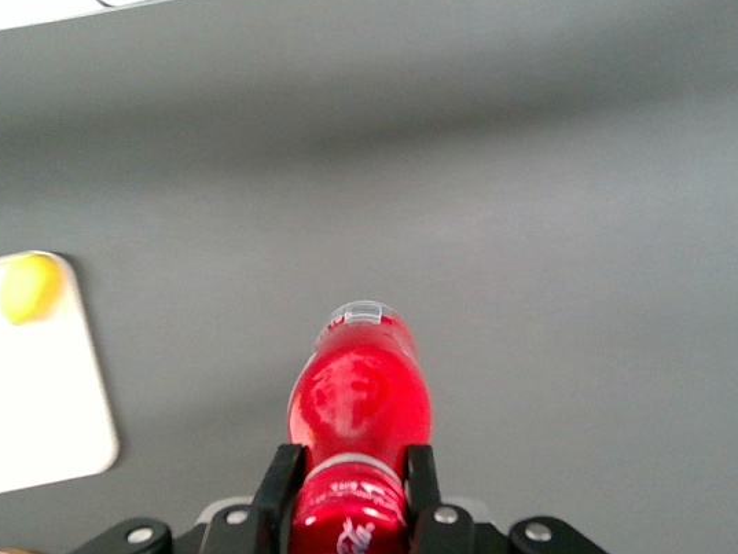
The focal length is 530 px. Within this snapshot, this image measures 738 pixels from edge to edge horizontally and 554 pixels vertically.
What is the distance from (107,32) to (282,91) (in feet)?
0.684

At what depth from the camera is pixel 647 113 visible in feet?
1.927

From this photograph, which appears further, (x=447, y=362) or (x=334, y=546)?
(x=447, y=362)

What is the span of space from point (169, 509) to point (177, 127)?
445 mm

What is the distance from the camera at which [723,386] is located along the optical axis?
1.945 ft

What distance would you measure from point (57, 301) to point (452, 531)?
24.99 inches

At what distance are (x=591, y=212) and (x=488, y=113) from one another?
0.528ft

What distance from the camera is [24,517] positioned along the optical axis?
0.627 meters

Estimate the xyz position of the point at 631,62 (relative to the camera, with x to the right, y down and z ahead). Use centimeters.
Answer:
(29.3, -24.0, 58.6)

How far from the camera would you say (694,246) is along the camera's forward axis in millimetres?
589

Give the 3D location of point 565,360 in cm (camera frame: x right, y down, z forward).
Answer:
(22.6, 9.6, 59.9)

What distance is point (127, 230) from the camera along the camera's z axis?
0.612 m

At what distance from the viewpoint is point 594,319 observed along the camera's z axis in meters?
0.596

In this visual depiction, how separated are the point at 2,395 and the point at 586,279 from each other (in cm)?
69.1

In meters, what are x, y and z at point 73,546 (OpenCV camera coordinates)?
(-0.353, 0.322, 0.625)

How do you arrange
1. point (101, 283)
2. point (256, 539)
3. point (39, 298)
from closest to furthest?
point (256, 539) < point (39, 298) < point (101, 283)

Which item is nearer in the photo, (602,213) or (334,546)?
(334,546)

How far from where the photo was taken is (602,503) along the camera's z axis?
1.980 ft

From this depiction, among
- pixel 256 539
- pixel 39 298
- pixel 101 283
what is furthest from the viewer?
pixel 101 283

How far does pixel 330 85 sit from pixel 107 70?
253 millimetres

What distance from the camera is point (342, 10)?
598 mm

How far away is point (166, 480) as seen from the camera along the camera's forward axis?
61.9 cm

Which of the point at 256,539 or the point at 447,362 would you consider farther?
the point at 447,362
